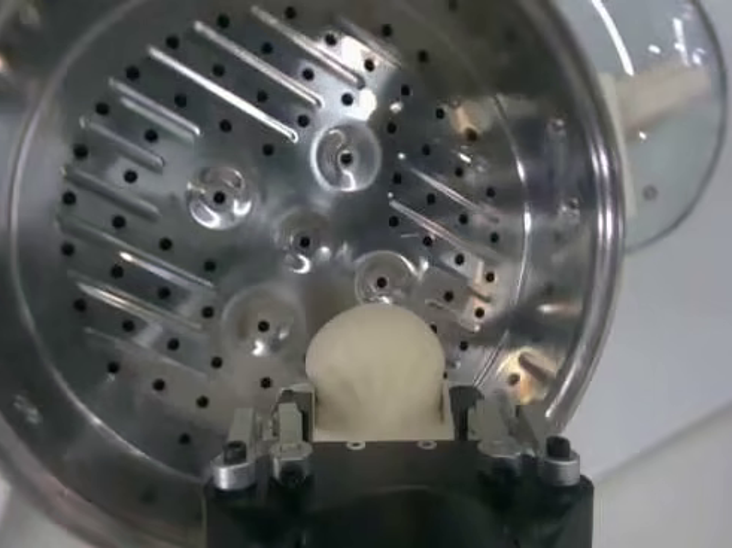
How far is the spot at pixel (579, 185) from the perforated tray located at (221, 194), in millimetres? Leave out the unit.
186

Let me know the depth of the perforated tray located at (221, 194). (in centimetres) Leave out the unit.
25.7

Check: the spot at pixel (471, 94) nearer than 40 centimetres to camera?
Yes

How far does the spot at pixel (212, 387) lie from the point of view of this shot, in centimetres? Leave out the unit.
26.3

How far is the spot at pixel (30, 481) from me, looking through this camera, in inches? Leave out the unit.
7.1

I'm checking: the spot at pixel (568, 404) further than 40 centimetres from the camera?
No

